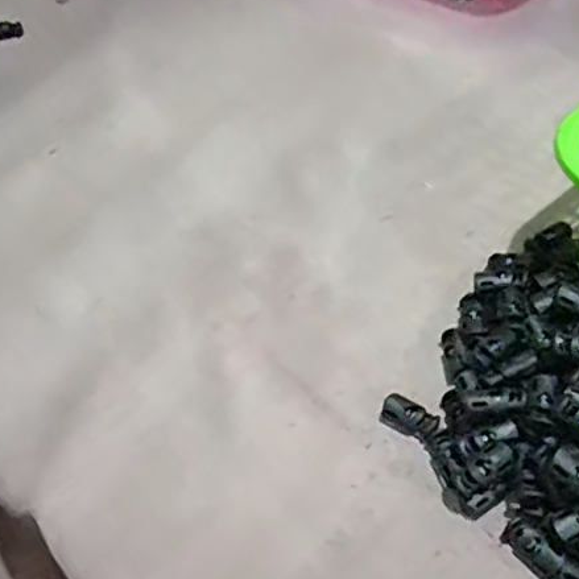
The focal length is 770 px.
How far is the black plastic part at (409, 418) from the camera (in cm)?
36.5
